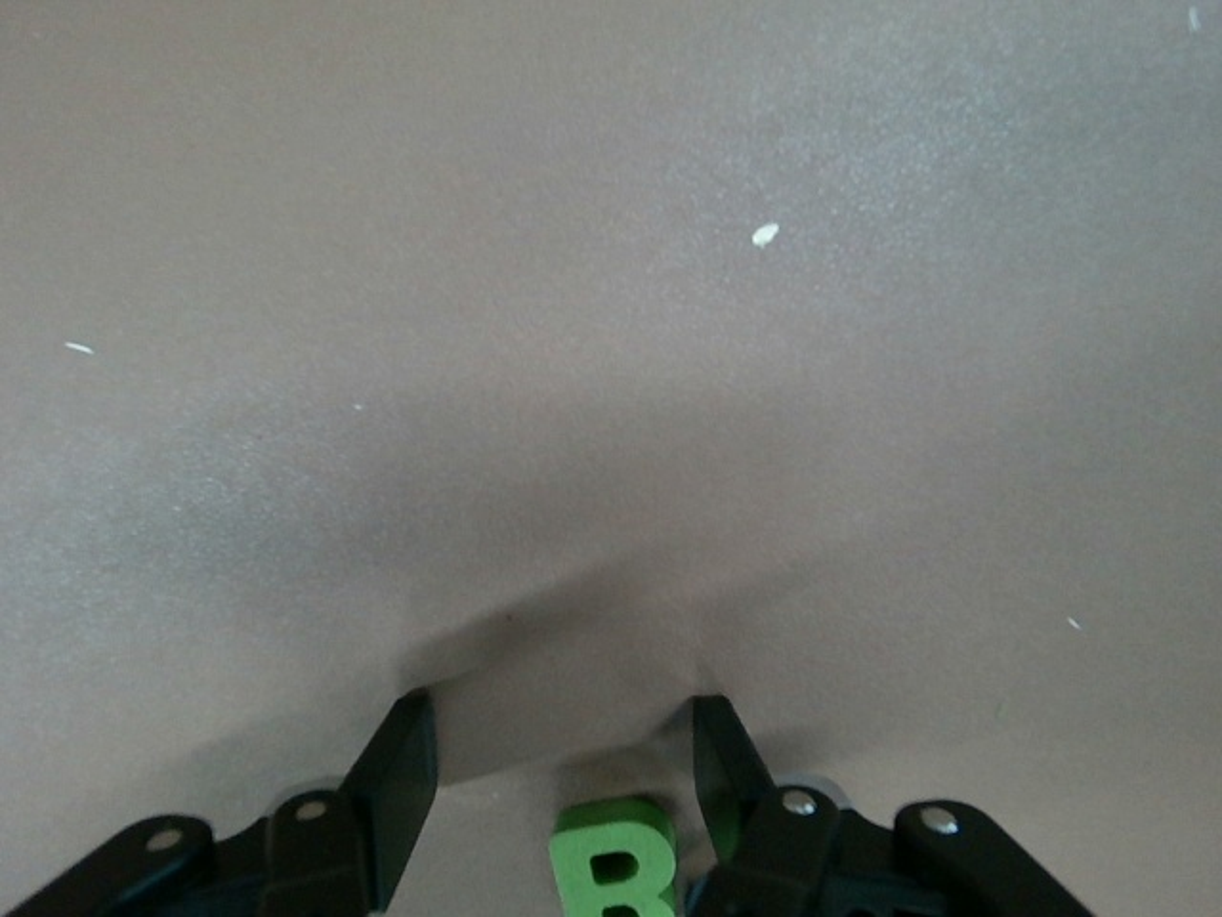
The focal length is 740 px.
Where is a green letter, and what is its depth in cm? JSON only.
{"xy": [613, 849], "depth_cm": 14.9}
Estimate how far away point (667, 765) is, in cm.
15.3
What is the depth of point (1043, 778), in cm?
15.0
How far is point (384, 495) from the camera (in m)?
0.148
